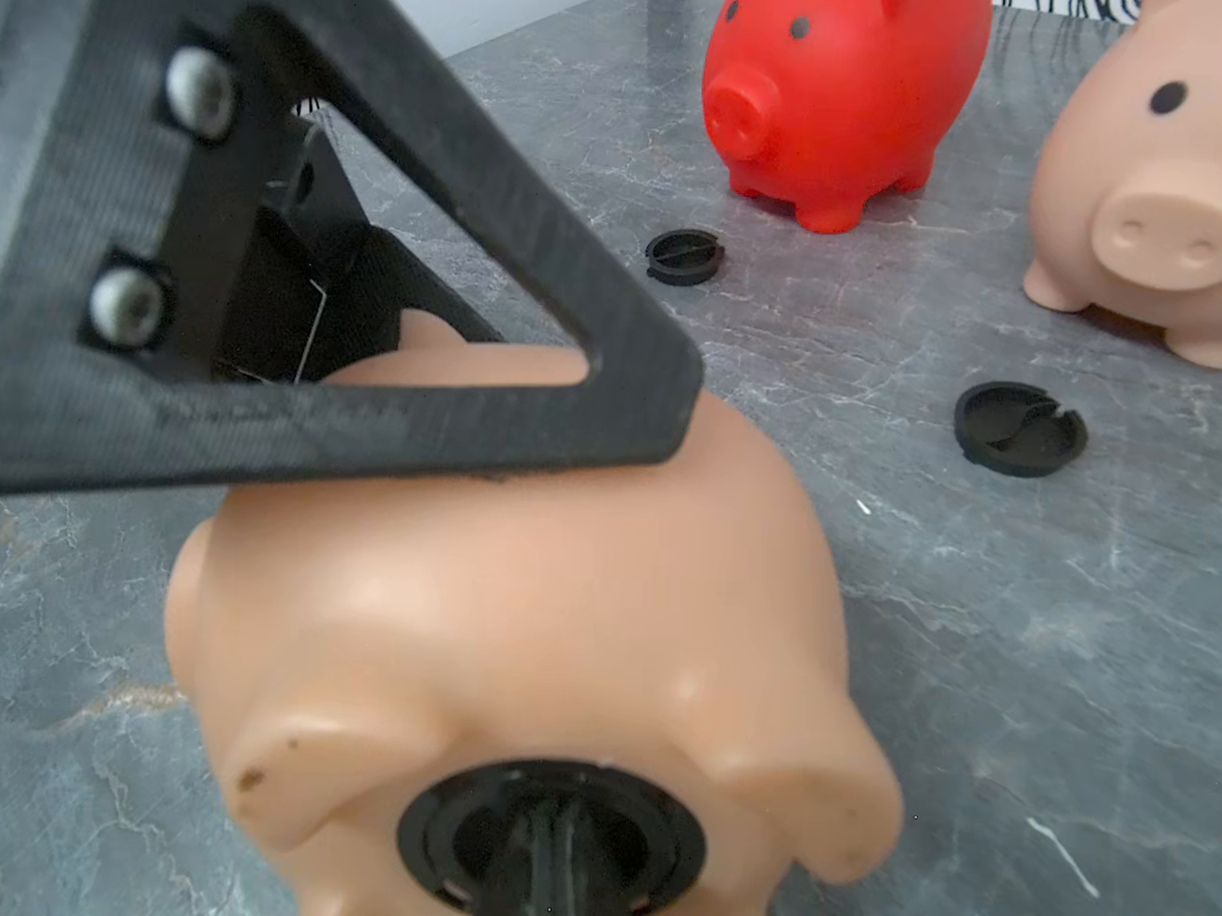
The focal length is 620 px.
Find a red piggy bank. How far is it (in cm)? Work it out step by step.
Location: (843, 70)
Edges: (703, 80), (976, 80)
Apparent size = 976 - 703 = 273 px
True size ≈ 10.9 cm
Distance = focal length * true size / apparent size = 620 * 10.9 / 273 = 24.8 cm
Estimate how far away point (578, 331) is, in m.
0.078
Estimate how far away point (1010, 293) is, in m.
0.248
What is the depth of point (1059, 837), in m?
0.136
